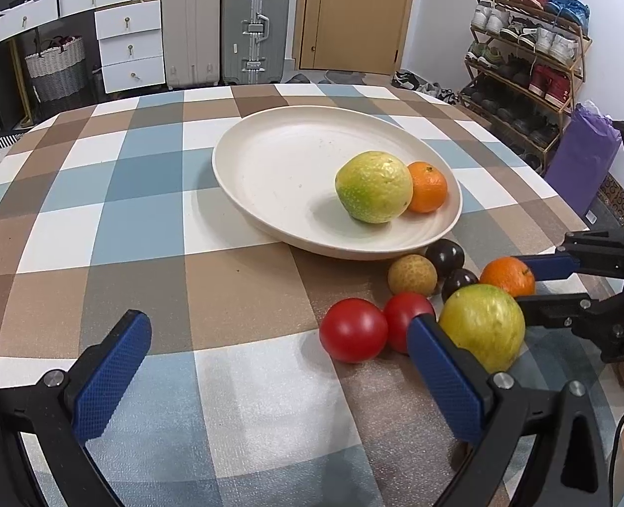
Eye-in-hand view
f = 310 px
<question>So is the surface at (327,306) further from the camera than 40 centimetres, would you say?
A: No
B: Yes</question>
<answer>A</answer>
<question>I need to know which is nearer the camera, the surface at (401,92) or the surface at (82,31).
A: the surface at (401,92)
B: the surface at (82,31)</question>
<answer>A</answer>
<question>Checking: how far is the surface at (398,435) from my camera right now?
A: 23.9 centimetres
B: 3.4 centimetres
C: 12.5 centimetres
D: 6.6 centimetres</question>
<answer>C</answer>
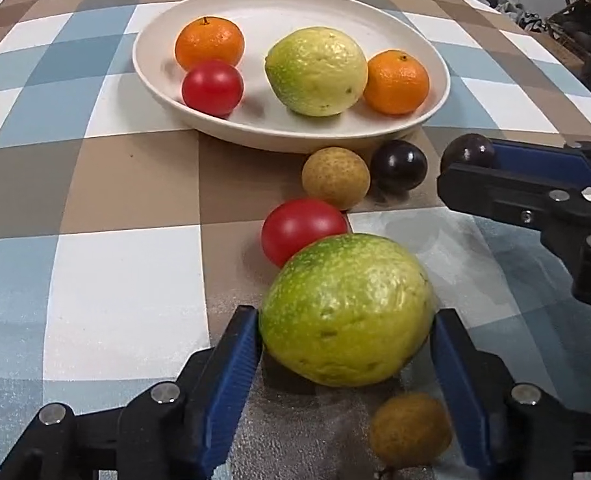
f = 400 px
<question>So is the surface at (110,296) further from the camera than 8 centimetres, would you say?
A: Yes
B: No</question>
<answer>A</answer>
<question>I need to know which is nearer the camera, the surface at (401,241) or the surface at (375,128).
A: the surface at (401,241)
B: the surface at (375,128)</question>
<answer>A</answer>
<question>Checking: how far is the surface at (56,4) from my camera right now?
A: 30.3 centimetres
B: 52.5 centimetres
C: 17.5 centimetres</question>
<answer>A</answer>
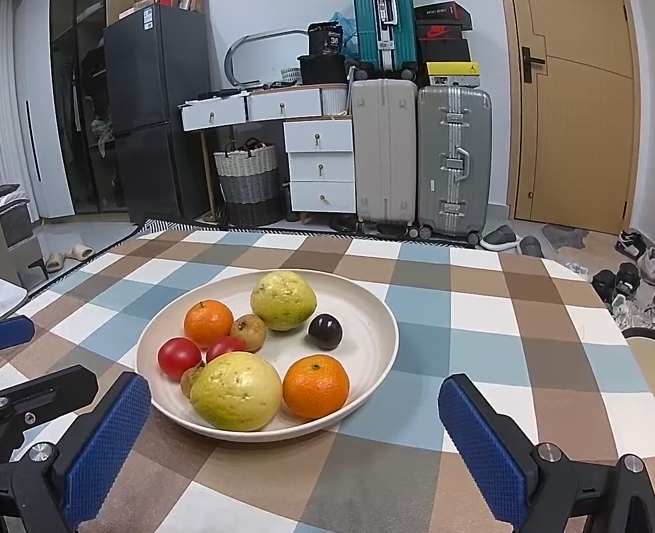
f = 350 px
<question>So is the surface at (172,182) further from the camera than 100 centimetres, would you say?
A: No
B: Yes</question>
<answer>B</answer>
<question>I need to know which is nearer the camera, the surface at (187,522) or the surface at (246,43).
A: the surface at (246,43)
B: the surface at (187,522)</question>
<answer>B</answer>
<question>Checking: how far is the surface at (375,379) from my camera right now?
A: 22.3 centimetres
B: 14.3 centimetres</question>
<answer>A</answer>
